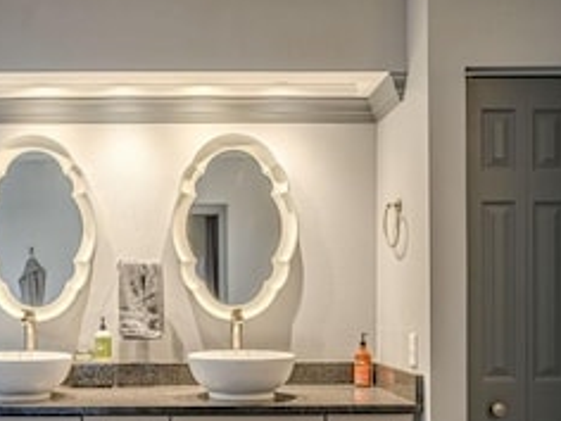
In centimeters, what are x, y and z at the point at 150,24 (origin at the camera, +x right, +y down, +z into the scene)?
(-53, -73, 305)

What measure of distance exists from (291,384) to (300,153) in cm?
108

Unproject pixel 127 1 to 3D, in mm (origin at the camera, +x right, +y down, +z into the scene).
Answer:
(-630, -829, 3053)

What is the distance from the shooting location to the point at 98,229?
339 centimetres

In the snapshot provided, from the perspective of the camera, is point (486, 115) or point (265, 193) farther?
point (265, 193)

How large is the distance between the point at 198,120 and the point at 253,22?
0.57m

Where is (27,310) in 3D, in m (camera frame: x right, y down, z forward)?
(-1.18, 0.46, 3.27)

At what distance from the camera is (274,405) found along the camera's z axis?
2.82 meters

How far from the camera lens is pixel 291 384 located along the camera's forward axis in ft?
11.1

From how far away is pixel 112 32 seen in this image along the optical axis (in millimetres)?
3026

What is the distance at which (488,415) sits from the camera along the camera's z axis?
284cm

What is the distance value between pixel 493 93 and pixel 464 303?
793 millimetres

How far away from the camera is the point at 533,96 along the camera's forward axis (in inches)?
118

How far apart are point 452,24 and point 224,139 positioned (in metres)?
1.09

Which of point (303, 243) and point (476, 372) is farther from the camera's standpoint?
point (303, 243)

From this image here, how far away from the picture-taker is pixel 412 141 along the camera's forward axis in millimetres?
3062

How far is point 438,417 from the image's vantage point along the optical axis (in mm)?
2770

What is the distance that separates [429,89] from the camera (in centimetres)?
291

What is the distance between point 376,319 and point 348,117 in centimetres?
94

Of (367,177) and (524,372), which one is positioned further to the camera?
(367,177)

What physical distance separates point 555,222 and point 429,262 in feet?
1.67
